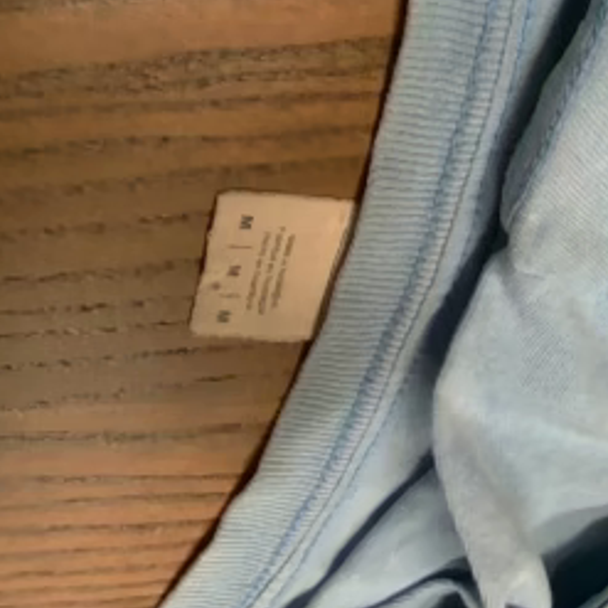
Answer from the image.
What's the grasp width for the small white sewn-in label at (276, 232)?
23 mm
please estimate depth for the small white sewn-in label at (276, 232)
131 mm
